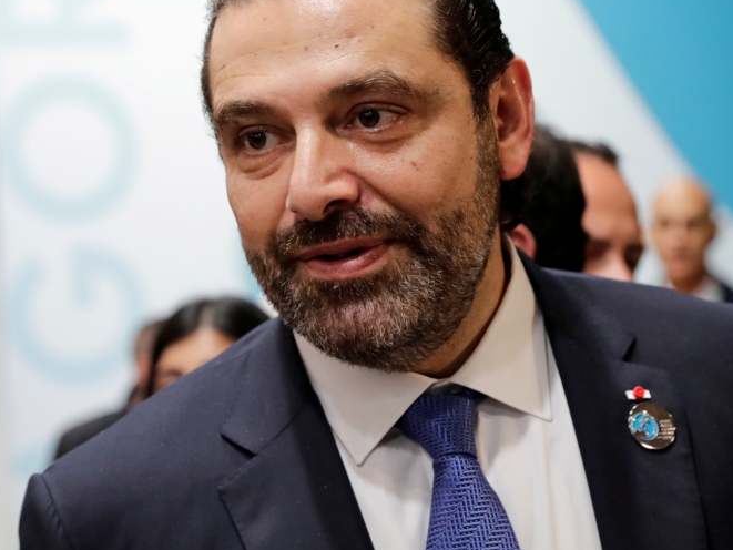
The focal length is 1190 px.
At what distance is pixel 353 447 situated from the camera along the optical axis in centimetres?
144

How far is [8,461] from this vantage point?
250 cm

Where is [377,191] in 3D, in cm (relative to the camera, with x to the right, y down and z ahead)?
(1, -9, 131)

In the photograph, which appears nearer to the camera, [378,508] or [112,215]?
[378,508]

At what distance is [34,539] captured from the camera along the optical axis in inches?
53.5

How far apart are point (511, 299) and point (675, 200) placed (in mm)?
727

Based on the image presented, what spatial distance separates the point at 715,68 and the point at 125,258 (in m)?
1.24

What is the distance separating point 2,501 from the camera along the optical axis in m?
2.56

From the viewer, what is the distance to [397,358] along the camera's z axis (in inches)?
55.0

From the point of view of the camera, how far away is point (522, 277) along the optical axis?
5.17 ft

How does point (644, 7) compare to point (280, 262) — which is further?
point (644, 7)

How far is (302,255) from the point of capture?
133 cm

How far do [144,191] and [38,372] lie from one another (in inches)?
17.9

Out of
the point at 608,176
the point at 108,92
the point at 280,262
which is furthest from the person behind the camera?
the point at 108,92

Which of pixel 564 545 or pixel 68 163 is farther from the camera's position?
pixel 68 163

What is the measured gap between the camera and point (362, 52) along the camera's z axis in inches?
51.0

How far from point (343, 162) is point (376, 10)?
0.57ft

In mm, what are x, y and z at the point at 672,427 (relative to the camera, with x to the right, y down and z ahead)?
(369, 184, 1456)

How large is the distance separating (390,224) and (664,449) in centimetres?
44

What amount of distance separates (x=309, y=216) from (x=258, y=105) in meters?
0.14

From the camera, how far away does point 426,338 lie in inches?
54.6

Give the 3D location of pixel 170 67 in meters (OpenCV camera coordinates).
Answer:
(-0.40, -0.42, 2.40)

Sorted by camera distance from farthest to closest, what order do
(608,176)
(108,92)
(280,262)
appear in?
(108,92) → (608,176) → (280,262)
